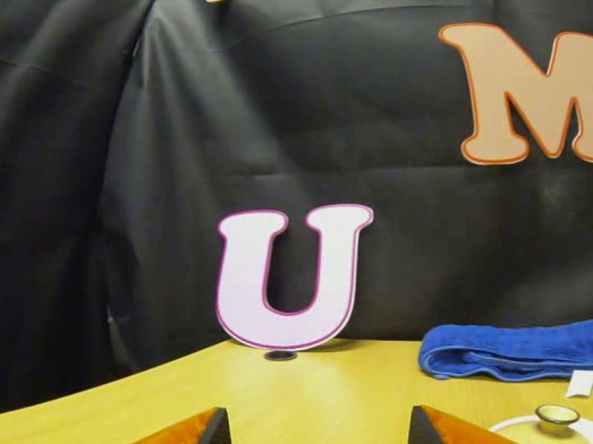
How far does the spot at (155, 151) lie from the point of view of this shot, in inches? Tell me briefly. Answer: In camera coordinates, the spot at (155, 151) has a depth of 27 inches.
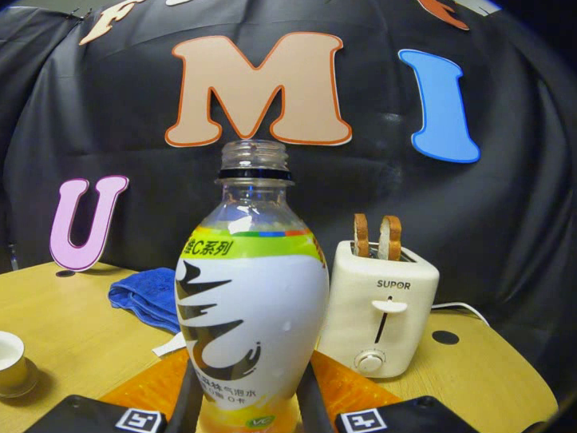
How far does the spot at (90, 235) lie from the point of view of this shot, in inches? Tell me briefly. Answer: In camera coordinates, the spot at (90, 235) has a depth of 22 inches.
